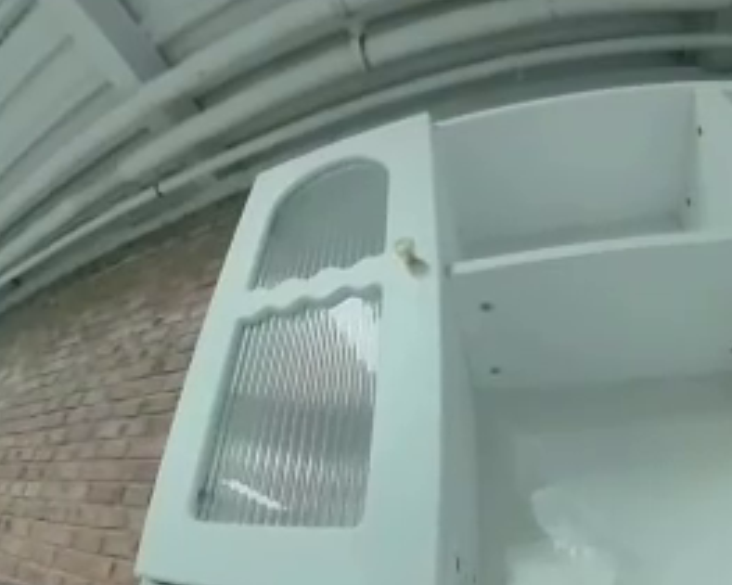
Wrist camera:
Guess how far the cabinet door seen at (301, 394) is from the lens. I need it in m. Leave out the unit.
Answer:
0.381
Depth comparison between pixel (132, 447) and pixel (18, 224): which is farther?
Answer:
pixel (18, 224)
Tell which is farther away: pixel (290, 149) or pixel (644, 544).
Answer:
pixel (290, 149)
